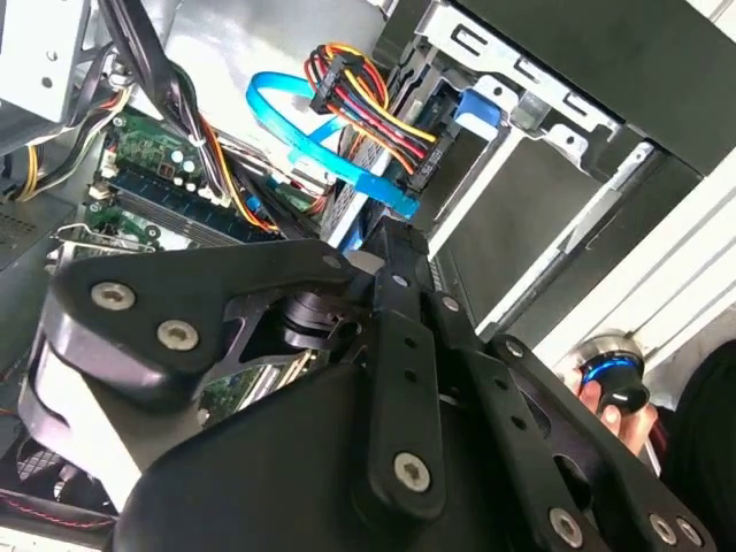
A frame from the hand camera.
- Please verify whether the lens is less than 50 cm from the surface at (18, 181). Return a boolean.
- true
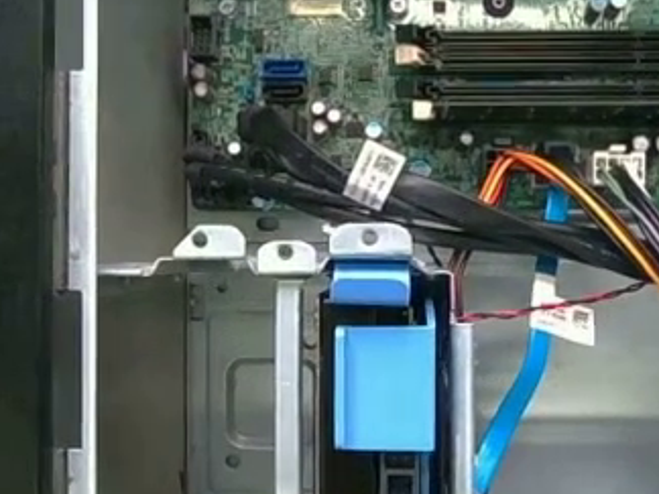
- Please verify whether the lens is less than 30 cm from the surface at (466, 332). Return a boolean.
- true
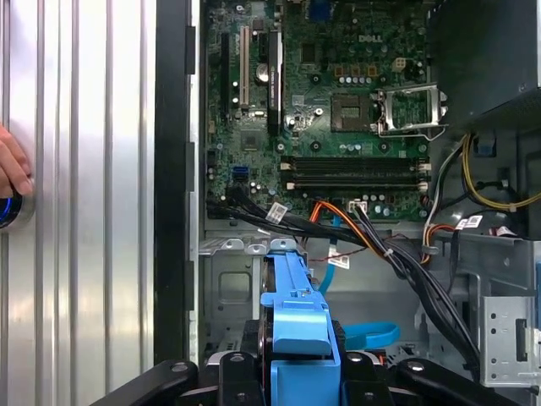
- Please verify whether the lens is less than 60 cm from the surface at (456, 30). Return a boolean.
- true
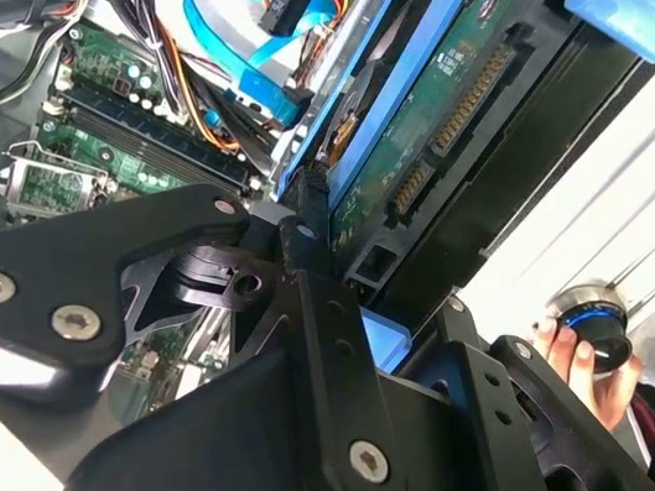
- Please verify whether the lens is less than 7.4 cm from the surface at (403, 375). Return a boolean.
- false
